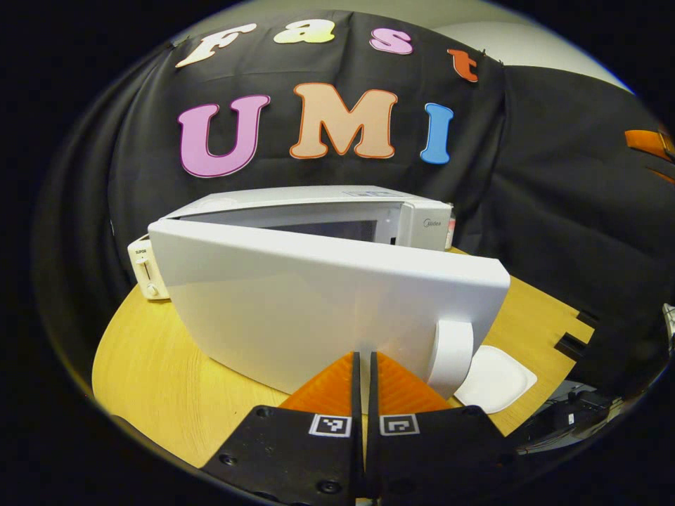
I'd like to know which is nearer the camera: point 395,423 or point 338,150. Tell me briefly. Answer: Should be point 395,423.
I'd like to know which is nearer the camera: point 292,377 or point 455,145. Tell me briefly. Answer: Should be point 292,377.
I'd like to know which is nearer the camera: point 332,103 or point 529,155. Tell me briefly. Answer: Should be point 332,103.
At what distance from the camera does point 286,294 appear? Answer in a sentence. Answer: Point 286,294 sits about 14.4 cm away.
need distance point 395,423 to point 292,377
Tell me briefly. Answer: Straight line: 17.8 cm.
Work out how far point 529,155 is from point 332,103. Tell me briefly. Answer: Best guess: 90.7 cm.
